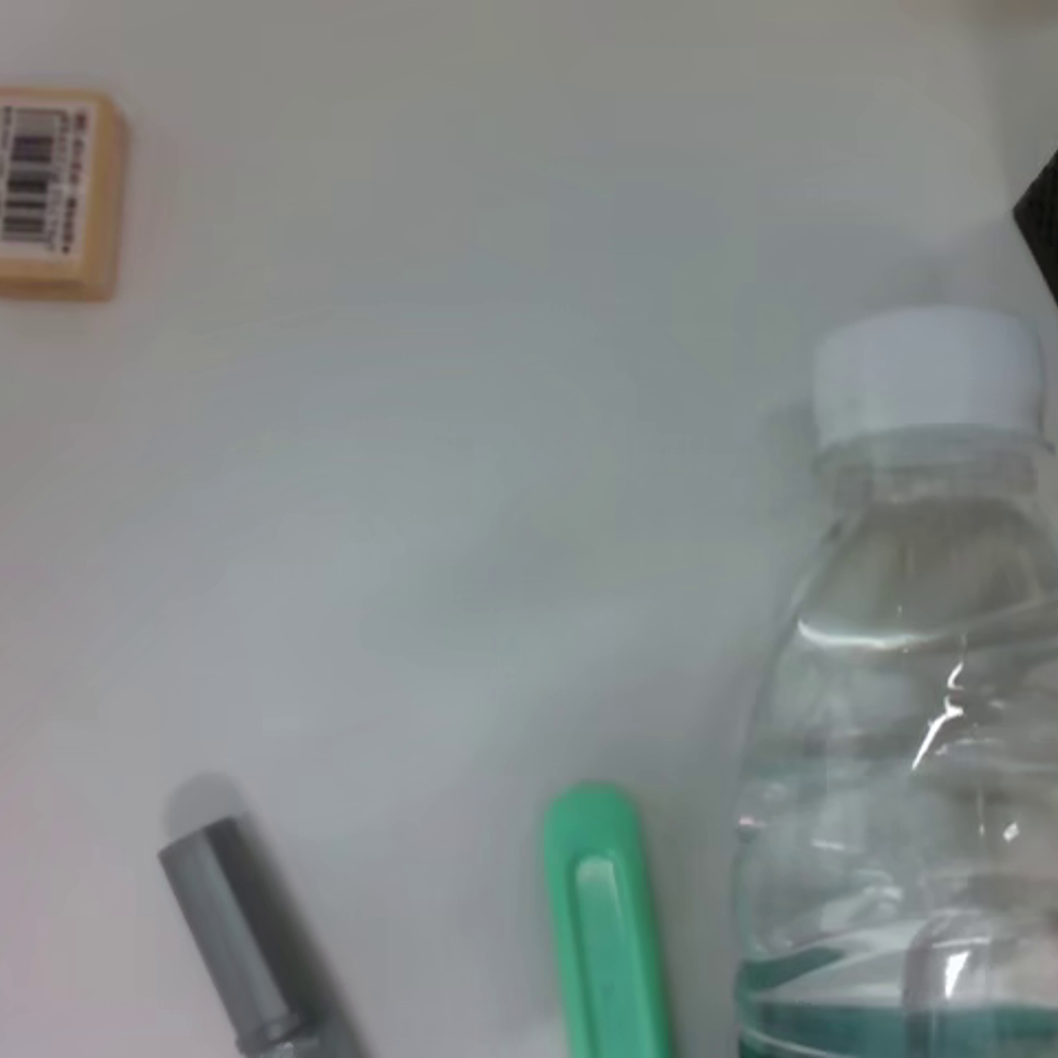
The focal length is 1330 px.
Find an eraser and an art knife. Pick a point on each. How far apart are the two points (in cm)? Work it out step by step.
Eraser: pixel (42, 186), depth ≈ 21.4 cm
Art knife: pixel (611, 929), depth ≈ 20.1 cm
Gap across the image ≈ 14.6 cm
Depth gap = 21.4 − 20.1 = 1.3 cm
Straight-line distance = √(gap across the image² + depth gap²) = √(14.6² + 1.3²) = 14.7 cm
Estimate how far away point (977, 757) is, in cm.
18.4
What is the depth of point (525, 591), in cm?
21.5
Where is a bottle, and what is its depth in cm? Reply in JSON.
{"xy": [966, 730], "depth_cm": 18.5}
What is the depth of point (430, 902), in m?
0.207
